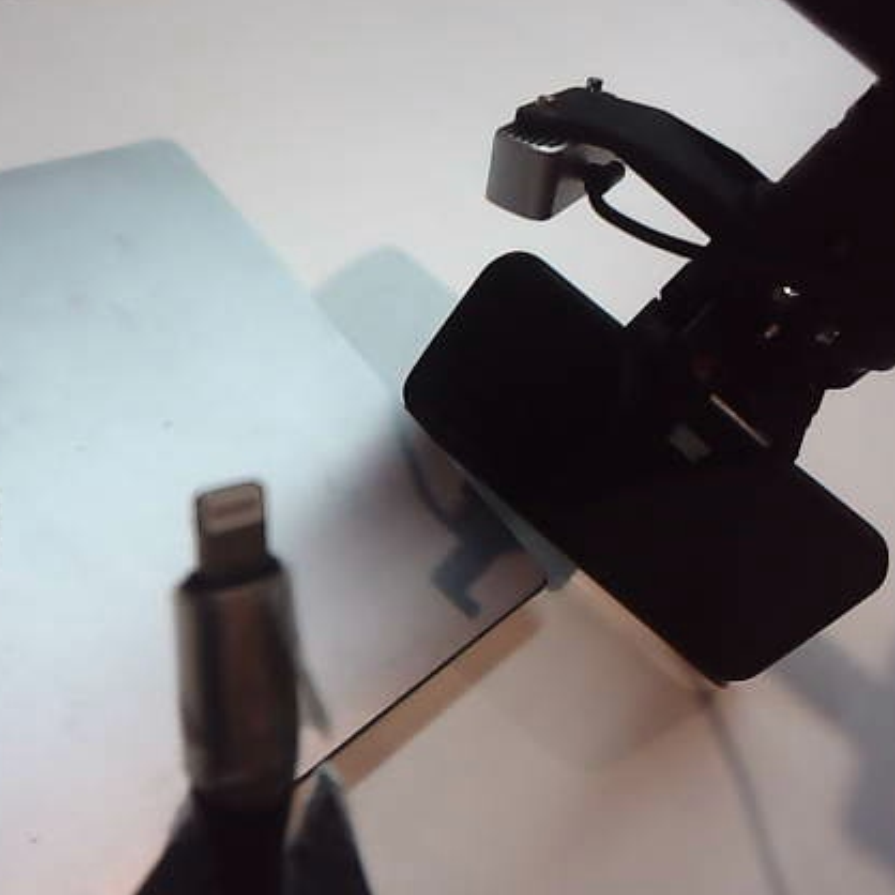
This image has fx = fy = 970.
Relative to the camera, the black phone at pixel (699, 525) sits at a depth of 32.1 centimeters.
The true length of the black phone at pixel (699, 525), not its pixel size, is 16.2 centimeters.
